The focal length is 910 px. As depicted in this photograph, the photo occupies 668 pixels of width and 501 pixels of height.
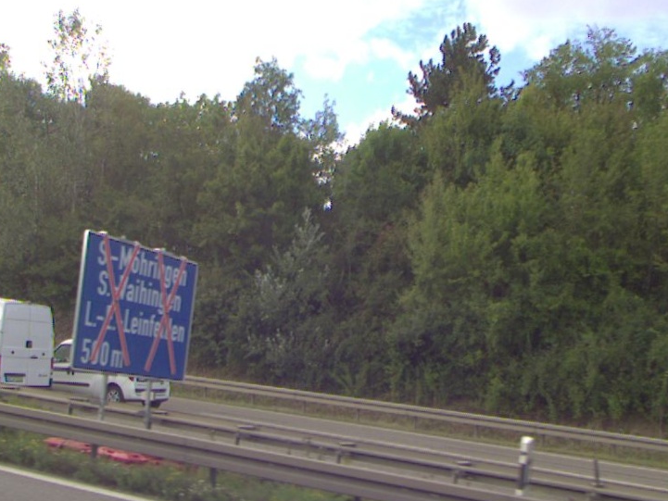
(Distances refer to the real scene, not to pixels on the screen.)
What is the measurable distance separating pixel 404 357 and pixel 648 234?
9.94 meters

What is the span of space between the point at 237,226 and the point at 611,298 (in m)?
14.8

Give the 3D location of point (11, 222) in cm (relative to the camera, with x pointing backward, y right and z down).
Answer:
(-3891, -1379, -113)

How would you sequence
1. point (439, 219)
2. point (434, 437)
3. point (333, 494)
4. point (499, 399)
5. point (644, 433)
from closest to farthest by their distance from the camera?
point (333, 494) < point (434, 437) < point (644, 433) < point (499, 399) < point (439, 219)

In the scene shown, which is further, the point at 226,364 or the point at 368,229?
the point at 368,229

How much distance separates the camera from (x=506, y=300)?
103 ft

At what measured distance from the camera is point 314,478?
9866 mm

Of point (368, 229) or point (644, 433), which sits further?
point (368, 229)

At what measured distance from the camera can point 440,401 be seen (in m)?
31.7

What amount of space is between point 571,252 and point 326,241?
1067 centimetres

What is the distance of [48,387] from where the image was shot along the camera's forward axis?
21506 millimetres

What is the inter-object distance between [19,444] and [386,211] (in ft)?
93.8

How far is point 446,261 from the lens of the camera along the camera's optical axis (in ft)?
111

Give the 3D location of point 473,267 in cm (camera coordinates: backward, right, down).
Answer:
(-3218, 482, 60)

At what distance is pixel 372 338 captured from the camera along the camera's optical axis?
110ft

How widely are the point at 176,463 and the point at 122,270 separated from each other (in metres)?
3.60

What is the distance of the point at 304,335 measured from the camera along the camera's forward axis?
34.3 m

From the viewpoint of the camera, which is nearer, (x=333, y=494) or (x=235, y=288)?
(x=333, y=494)

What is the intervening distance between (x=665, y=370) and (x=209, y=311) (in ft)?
55.1

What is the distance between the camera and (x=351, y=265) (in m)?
36.9

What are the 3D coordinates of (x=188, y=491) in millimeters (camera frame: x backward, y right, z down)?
(-10599, -1738, 2762)

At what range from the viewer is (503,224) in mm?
32012

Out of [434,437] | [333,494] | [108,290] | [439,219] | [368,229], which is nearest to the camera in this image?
[333,494]
